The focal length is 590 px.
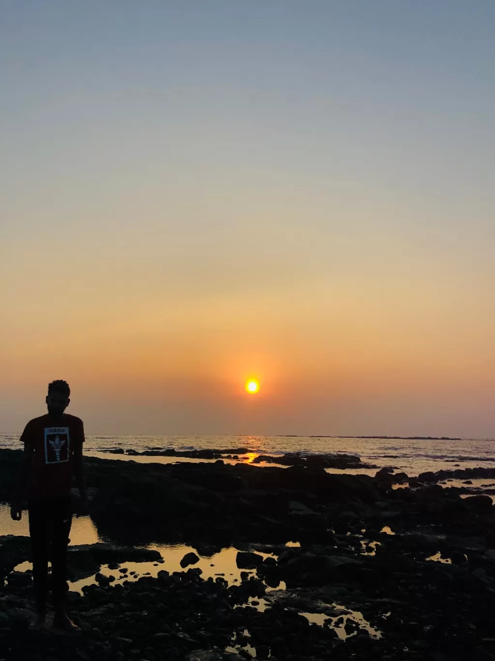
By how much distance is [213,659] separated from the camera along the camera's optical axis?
7.40m

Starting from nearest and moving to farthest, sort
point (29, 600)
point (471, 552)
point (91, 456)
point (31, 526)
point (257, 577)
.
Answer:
1. point (31, 526)
2. point (29, 600)
3. point (257, 577)
4. point (471, 552)
5. point (91, 456)

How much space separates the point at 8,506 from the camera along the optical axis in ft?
73.4

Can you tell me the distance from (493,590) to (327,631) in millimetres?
4722

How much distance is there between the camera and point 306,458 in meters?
67.6

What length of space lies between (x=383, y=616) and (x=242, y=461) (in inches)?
2082

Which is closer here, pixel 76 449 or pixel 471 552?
pixel 76 449

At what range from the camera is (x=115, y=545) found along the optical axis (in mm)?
15209

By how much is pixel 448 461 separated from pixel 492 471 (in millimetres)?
19981

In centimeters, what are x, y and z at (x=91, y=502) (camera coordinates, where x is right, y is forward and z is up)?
(-582, 2179, -642)

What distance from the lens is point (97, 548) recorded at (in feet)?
44.2

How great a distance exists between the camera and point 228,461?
6113 centimetres

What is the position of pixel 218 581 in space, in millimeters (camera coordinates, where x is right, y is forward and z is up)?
(-567, 11344, -4852)

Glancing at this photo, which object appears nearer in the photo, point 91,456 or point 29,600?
point 29,600

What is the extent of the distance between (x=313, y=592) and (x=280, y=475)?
735 inches

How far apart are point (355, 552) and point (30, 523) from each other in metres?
10.2

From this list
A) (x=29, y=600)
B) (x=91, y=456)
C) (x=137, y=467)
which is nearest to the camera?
(x=29, y=600)

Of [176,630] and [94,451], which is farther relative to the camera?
[94,451]

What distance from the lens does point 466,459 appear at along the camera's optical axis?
7473cm

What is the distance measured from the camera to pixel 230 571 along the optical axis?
12.7m

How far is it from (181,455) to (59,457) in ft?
233

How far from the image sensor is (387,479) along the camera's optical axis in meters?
41.3

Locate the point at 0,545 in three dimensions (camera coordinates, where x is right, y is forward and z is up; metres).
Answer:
(-5.49, 12.99, -4.79)
